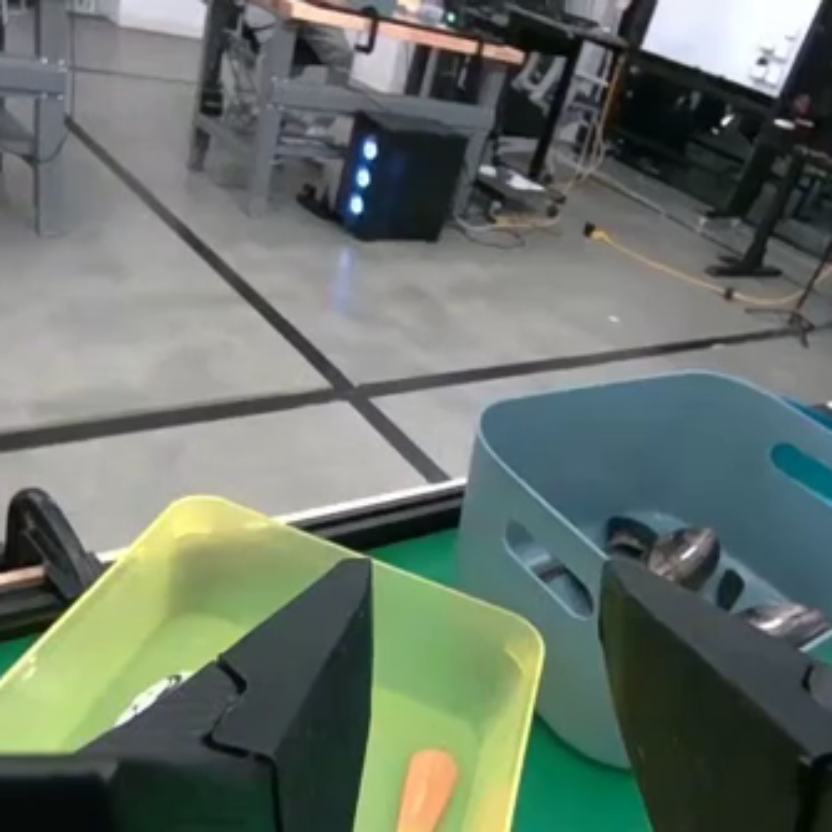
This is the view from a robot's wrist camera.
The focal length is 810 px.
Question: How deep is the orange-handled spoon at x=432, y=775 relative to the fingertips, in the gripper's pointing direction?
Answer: 7.6in

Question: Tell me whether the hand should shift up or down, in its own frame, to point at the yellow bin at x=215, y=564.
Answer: down

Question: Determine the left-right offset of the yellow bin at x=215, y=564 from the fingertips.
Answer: 4.3in left

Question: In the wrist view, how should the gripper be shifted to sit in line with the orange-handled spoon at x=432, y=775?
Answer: 0.1in left; 7.9in down

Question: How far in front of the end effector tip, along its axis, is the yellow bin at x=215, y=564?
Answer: 10.2in

